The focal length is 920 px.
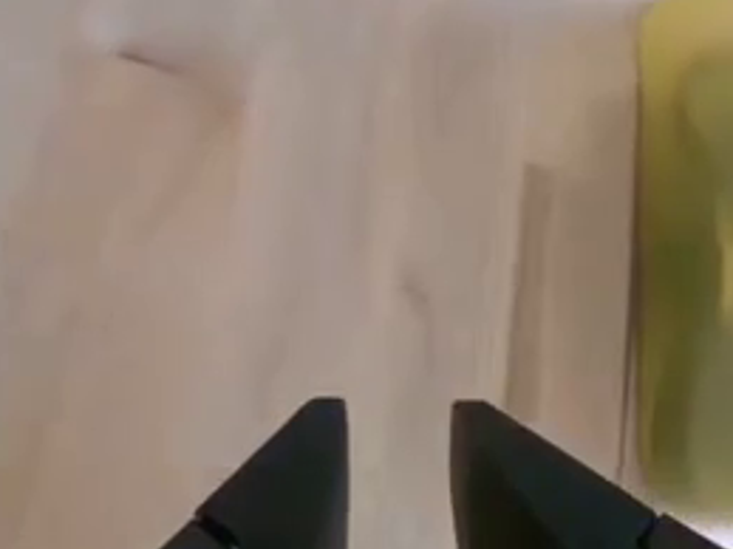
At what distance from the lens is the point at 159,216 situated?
213mm

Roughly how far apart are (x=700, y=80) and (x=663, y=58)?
23mm

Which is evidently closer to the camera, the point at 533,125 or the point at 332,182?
the point at 332,182

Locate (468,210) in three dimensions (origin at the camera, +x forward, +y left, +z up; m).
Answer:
(0.260, -0.028, 0.018)

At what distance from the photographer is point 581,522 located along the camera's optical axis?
0.08 meters

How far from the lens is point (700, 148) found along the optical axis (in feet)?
0.90

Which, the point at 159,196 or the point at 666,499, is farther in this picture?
the point at 666,499

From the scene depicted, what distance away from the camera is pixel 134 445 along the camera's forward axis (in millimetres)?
200

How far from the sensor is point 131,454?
200mm

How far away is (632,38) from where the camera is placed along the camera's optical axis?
309 mm

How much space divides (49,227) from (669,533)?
0.522 feet

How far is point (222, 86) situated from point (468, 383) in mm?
101

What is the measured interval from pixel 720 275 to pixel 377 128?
0.338 ft

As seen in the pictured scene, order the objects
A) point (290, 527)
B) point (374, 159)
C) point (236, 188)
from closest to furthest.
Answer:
point (290, 527)
point (236, 188)
point (374, 159)

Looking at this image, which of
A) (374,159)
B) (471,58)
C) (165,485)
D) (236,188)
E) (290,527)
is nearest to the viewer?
(290,527)

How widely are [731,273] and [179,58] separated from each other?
15.7cm

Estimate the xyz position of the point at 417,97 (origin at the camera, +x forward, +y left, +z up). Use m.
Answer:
(0.258, -0.014, 0.049)

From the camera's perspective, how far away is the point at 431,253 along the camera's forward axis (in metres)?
0.25

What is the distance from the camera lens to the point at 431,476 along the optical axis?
0.782ft

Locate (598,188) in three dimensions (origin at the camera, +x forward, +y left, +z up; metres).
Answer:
(0.288, -0.071, 0.026)

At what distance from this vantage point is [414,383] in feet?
0.79

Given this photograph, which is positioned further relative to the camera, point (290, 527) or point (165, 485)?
point (165, 485)

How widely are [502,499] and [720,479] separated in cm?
18.4
